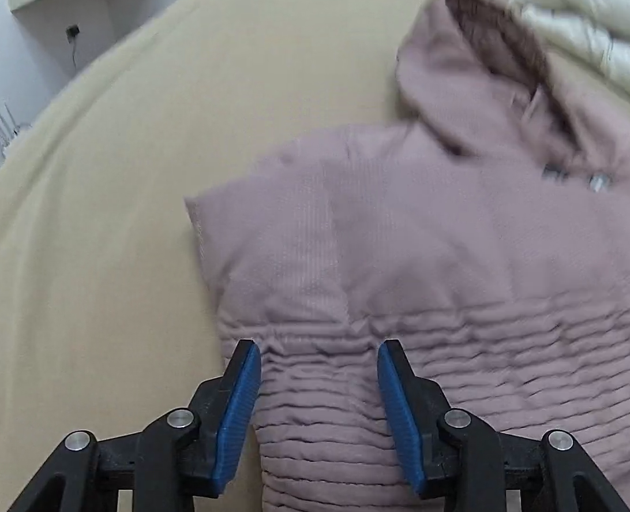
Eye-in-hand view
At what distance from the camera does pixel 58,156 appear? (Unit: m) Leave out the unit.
0.259
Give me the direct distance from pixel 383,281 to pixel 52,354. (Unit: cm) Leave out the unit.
14.6
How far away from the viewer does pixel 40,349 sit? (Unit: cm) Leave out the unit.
12.3
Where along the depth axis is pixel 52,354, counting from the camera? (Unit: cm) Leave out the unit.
12.2
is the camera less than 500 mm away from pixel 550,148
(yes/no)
yes
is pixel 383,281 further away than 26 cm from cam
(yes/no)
no
